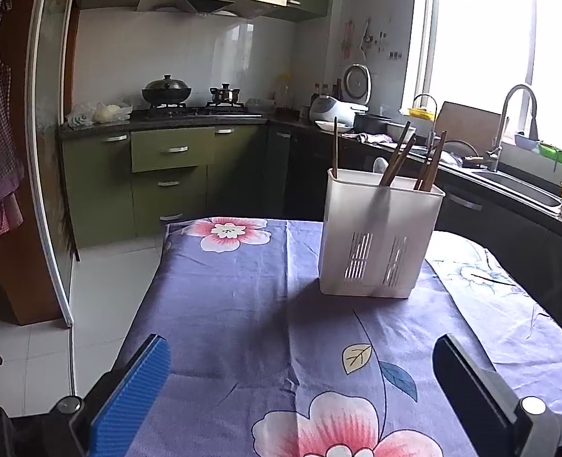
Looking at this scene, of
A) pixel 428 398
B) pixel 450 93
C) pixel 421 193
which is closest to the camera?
pixel 428 398

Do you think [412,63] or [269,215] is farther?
[269,215]

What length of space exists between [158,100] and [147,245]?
36.14 inches

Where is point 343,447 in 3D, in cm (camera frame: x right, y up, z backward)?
(5.0, -18.0, -21.7)

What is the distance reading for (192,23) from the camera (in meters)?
1.955

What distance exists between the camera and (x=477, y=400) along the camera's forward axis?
2.72 inches

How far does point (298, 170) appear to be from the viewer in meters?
1.796

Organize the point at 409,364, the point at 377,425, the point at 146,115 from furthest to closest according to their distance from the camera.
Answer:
the point at 146,115, the point at 409,364, the point at 377,425

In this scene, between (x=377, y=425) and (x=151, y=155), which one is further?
(x=151, y=155)

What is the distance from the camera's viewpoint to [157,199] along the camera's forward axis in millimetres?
1845

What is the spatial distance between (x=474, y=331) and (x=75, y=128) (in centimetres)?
194.7

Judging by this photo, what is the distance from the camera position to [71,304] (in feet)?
4.348

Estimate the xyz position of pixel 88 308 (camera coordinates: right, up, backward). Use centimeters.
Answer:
(-96.5, -38.0, -135.5)

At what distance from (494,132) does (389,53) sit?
0.879 meters

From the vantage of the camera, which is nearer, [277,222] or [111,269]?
[277,222]

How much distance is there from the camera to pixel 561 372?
26.7 centimetres

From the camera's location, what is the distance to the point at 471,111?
136.8 centimetres

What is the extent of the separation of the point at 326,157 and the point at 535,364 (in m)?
1.368

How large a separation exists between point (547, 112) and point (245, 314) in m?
1.647

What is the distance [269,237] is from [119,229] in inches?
61.73

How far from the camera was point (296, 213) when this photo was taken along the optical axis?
1896 millimetres

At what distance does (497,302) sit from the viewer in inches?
16.54

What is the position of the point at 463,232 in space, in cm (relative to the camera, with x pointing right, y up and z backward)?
(60.9, -0.5, -94.8)
